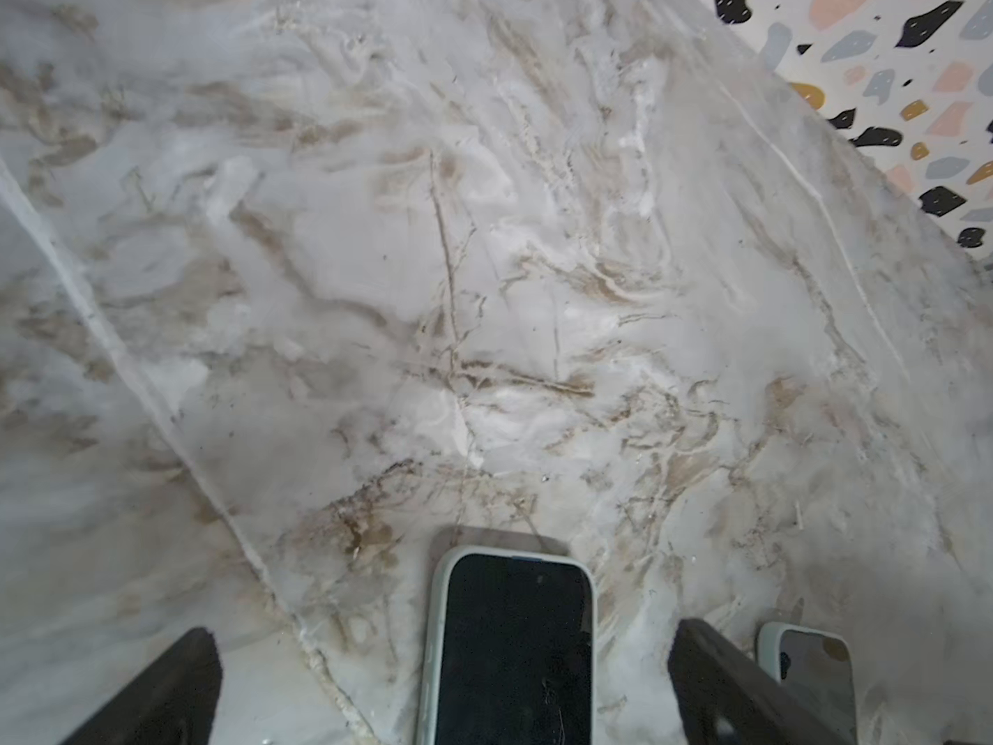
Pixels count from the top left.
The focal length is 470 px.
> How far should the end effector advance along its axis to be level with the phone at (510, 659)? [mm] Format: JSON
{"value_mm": 54}
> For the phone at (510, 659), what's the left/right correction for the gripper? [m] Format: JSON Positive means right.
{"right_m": 0.025}
